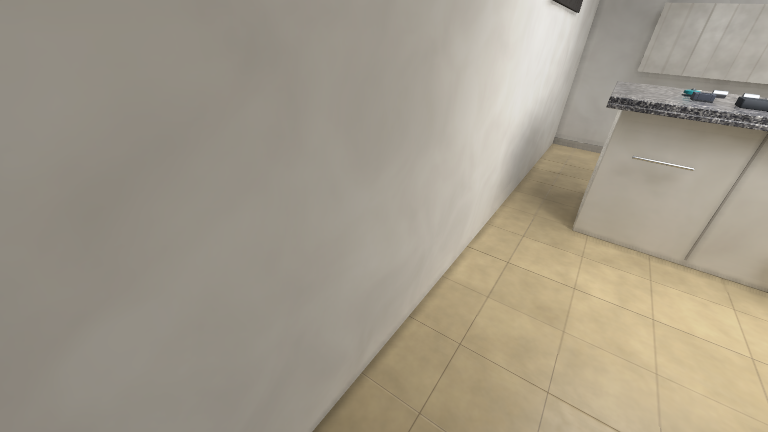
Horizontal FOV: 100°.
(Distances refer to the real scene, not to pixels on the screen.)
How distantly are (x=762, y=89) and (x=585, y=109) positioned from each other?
140.2 cm

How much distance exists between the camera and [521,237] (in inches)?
85.47

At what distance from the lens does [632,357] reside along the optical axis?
1.392 m

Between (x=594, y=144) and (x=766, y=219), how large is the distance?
2447mm

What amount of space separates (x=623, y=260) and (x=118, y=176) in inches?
96.54

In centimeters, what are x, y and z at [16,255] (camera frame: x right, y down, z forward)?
(-38.5, 4.1, 33.7)

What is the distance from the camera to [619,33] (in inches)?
133.91

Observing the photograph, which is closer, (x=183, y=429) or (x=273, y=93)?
(x=273, y=93)

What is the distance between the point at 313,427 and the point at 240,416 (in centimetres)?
42.4

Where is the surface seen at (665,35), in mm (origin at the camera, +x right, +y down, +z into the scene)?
(2748, -1762, 3146)

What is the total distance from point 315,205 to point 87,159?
393 mm

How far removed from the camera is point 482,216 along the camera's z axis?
2.140 metres

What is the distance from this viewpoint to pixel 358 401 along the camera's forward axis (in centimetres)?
116.3

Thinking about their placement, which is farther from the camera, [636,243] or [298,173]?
[636,243]

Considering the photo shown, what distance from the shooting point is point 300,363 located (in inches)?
34.19

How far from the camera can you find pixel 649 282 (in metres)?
1.837

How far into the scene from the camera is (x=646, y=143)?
6.091 feet

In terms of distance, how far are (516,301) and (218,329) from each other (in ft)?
4.777

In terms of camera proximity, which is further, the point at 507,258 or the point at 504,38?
the point at 507,258

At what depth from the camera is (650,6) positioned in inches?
125.85

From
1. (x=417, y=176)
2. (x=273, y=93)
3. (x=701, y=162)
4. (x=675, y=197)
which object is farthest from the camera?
(x=675, y=197)

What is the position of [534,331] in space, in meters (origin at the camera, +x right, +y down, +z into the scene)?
(0.693, 0.532, 1.484)

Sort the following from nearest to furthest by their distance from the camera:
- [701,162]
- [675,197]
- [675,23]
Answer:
[701,162] → [675,197] → [675,23]
